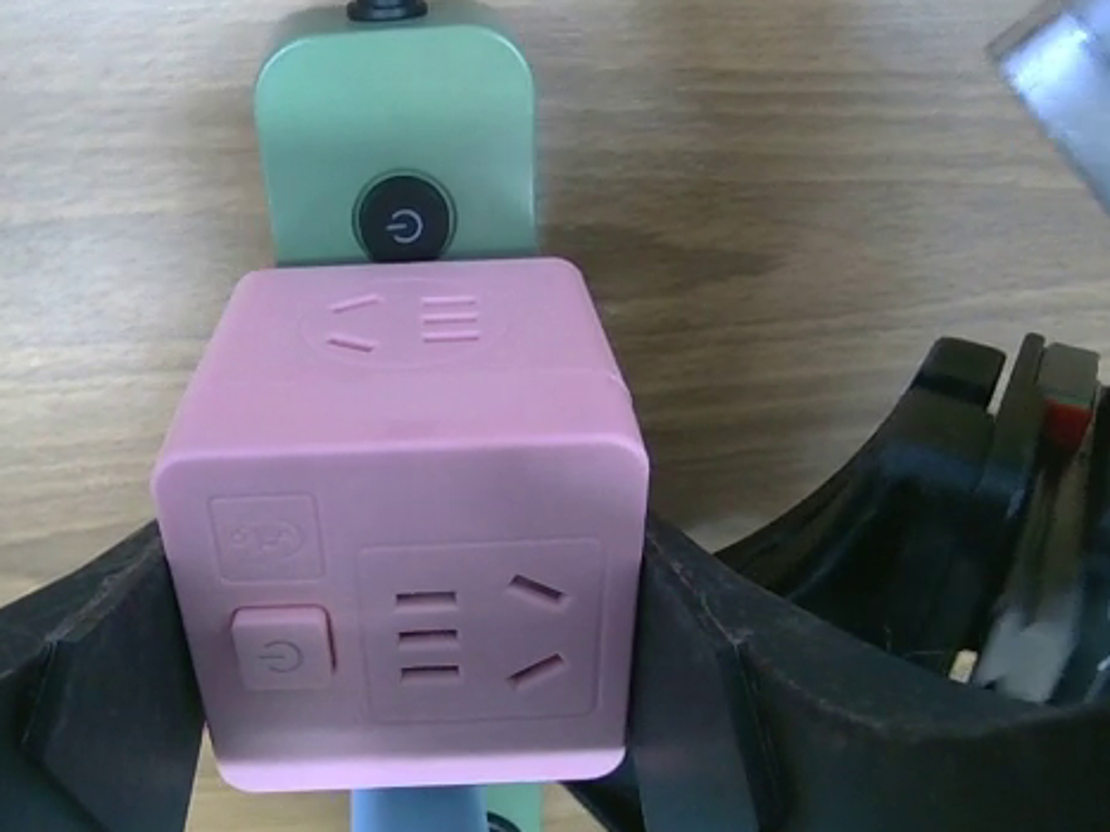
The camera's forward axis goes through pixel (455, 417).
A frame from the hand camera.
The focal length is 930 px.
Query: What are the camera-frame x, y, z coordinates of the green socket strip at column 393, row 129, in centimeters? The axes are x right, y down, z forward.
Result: [-1.1, -4.9, 16.0]
